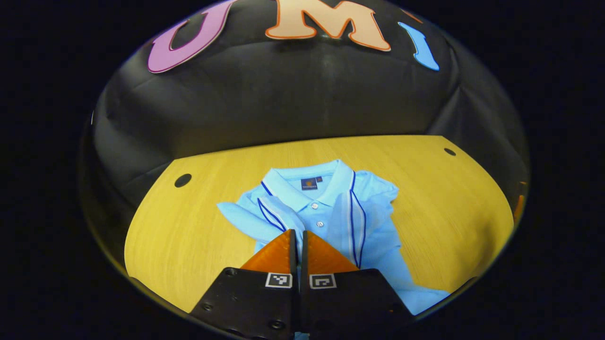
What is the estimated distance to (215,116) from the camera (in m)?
0.31

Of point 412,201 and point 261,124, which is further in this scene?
point 261,124

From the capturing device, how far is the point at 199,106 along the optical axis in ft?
0.90

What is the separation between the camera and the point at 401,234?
0.508ft

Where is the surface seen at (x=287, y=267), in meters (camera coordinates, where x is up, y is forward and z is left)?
(-0.069, 0.078, 0.009)

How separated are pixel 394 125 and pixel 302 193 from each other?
381 millimetres

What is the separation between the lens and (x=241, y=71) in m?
0.24

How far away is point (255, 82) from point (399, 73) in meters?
0.38

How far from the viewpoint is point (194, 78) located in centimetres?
21.7

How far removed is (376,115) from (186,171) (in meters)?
0.55

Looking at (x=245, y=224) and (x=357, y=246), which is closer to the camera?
(x=357, y=246)

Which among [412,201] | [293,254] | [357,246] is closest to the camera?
[293,254]

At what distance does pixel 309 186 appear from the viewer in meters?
0.25

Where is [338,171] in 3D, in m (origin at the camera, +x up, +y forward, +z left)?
(0.002, 0.257, -0.062)

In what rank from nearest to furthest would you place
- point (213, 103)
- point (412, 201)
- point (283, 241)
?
point (283, 241) < point (412, 201) < point (213, 103)

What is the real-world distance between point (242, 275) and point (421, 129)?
0.64m

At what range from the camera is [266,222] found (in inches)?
6.88

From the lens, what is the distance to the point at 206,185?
26.5 cm

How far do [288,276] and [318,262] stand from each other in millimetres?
28

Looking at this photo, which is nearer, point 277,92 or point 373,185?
point 373,185

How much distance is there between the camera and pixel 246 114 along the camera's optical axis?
32.2 centimetres

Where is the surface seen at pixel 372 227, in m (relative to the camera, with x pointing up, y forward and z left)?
(-0.075, 0.156, -0.084)

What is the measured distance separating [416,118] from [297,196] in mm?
490
